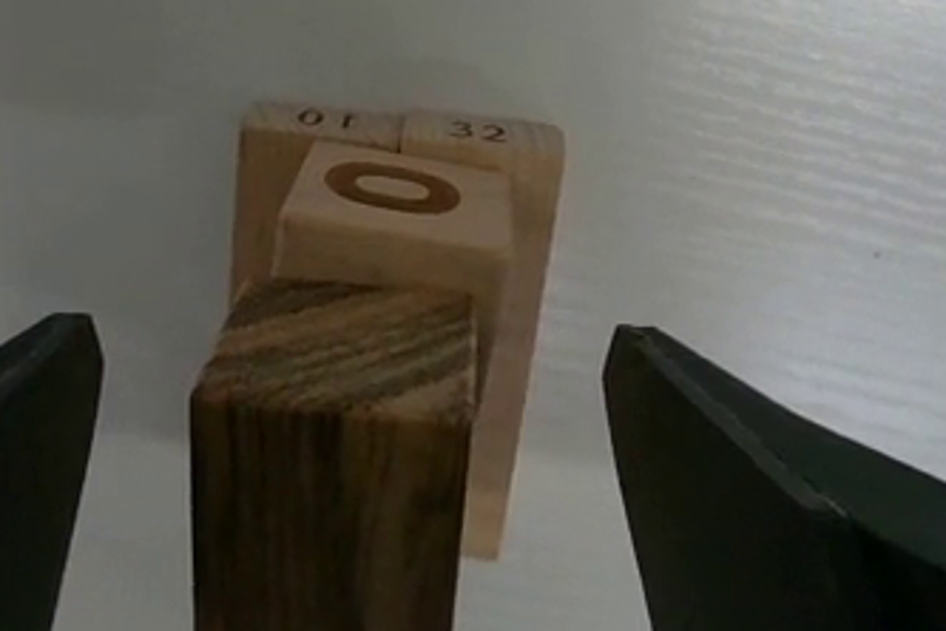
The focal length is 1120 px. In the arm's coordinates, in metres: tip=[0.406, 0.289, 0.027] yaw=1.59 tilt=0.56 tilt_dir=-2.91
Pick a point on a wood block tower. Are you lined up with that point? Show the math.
Wood block tower: pixel (370, 240)
Where the gripper would land: (343, 352)
Offset right in the picture ≈ 0.003 m
Offset up in the picture ≈ 0.017 m
Picture right, in the arm's axes = (cos(yaw), sin(yaw)) = (cos(1.59), sin(1.59)) = (-0.019, 1.000)
Picture up, in the arm's axes = (-sin(yaw), cos(yaw)) = (-1.000, -0.019)
Move = offset right × picture right + offset up × picture up = 0.003 × (-0.019, 1.000) + 0.017 × (-1.000, -0.019) = (-0.017, 0.003) m
New position = tip + move = (0.406, 0.289) + (-0.017, 0.003) = (0.389, 0.292) m
Distance to move = √((-0.017)² + 0.003²) = 0.017 m
Lined up (within 0.02 m)? 0.017 < 0.02, so yes
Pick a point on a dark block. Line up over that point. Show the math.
Dark block: pixel (322, 606)
Where the gripper would land: (343, 352)
Offset right in the picture ≈ 0.002 m
Offset up in the picture ≈ -0.015 m
Picture right, in the arm's axes = (cos(yaw), sin(yaw)) = (cos(1.59), sin(1.59)) = (-0.019, 1.000)
Picture up, in the arm's axes = (-sin(yaw), cos(yaw)) = (-1.000, -0.019)
Move = offset right × picture right + offset up × picture up = 0.002 × (-0.019, 1.000) + (-0.015) × (-1.000, -0.019) = (0.015, 0.002) m
New position = tip + move = (0.406, 0.289) + (0.015, 0.002) = (0.421, 0.291) m
Distance to move = √(0.015² + 0.002²) = 0.015 m
Lined up before the move (within 0.02 m)? 0.015 < 0.02, so yes
